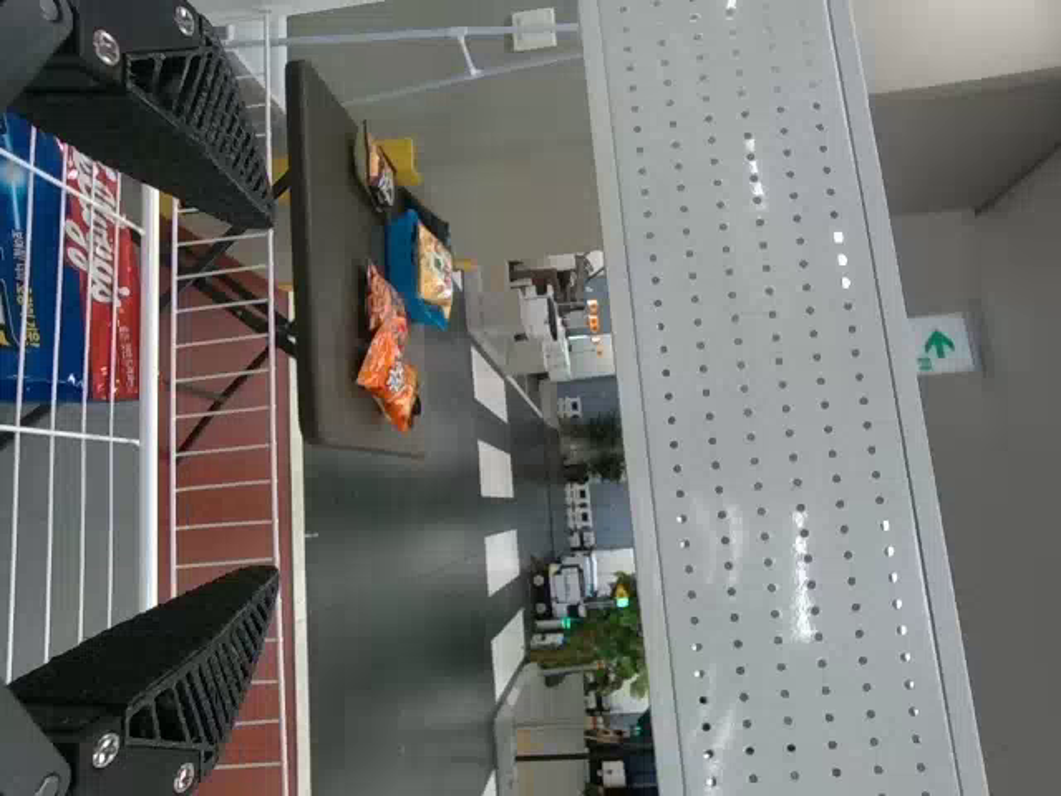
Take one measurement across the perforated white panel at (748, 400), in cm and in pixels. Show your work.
Actual span: about 19.1 cm
Edge pixels: (623, 414), (918, 383)
Apparent span = sqrt((918 - 623)^2 + (414 - 383)^2) = 297 px
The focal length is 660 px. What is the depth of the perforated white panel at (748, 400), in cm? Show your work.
Depth = focal length * actual span / apparent span = 660 * 19.1 / 297 = 42.4 cm
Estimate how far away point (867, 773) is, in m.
0.386
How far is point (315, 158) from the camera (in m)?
1.266
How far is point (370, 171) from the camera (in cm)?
148.3
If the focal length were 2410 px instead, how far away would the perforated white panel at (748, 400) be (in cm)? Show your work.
Depth = focal length * actual span / apparent span = 2410 * 19.1 / 297 = 155.0 cm
